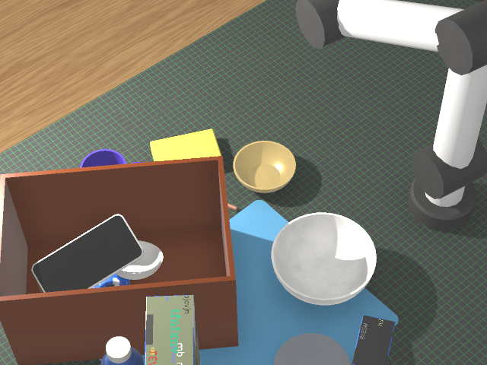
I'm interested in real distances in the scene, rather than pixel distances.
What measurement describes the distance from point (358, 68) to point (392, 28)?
1.320 ft

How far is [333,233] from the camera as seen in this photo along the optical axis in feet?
4.863

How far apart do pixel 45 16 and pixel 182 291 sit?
63.52 inches

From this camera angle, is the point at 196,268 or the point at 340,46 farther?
the point at 340,46

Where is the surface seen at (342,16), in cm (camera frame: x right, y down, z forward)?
(13.3, -22.4, 137.3)

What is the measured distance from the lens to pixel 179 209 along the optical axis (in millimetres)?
1465

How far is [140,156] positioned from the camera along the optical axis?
1.611 metres

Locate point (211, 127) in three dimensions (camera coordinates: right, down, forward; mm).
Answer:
(-52, -89, 1646)

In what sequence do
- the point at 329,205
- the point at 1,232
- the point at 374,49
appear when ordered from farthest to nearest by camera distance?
1. the point at 374,49
2. the point at 329,205
3. the point at 1,232

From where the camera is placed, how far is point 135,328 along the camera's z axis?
1338 millimetres

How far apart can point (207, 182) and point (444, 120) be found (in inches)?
13.18

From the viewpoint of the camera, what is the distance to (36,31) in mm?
2679

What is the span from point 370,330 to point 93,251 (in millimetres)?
393

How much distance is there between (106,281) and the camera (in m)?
1.403

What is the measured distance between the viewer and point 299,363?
137.9 cm

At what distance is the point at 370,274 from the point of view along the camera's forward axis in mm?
1404

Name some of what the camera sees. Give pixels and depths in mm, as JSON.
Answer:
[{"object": "phone", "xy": [89, 258], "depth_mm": 1371}]

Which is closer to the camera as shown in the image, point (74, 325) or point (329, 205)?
point (74, 325)
